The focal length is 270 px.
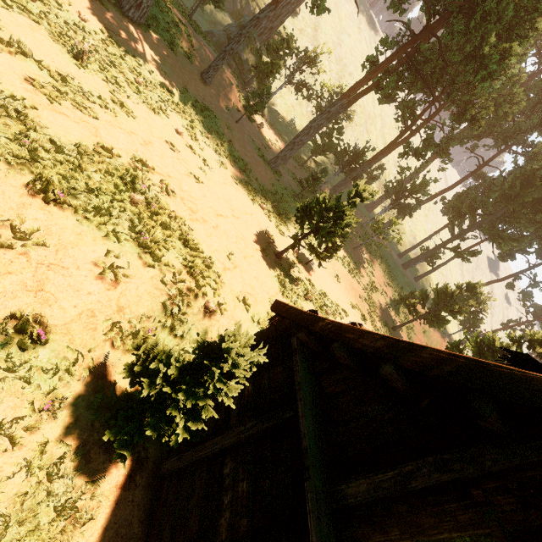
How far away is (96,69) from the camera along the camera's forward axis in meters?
11.0

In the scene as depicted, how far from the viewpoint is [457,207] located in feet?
116

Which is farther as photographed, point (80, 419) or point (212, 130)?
point (212, 130)

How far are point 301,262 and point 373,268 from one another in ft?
54.9

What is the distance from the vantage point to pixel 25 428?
163 inches

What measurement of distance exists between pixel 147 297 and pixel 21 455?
134 inches

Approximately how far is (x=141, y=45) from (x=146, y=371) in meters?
17.9

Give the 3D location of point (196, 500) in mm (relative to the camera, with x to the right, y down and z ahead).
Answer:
(-1240, 3834, 4535)

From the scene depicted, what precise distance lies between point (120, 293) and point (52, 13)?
41.4ft

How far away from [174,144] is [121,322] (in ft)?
31.2

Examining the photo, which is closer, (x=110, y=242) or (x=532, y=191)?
(x=110, y=242)

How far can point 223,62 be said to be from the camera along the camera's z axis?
18.9 meters

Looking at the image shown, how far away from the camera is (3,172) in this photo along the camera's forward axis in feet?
17.8

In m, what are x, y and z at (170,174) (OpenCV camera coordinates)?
(-3.88, -3.72, 10.48)

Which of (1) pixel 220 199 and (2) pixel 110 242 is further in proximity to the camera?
(1) pixel 220 199

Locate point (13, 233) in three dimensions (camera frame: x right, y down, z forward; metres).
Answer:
(-4.69, -0.69, 4.95)

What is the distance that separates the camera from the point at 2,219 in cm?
492

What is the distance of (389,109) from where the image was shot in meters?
65.9

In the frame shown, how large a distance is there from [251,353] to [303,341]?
4.08 ft

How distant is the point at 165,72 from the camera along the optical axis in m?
15.7

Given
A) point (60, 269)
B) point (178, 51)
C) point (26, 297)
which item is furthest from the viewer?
point (178, 51)

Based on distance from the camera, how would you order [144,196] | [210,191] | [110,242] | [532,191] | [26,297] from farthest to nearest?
[532,191] > [210,191] > [144,196] > [110,242] > [26,297]

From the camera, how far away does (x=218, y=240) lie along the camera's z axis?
10531 millimetres
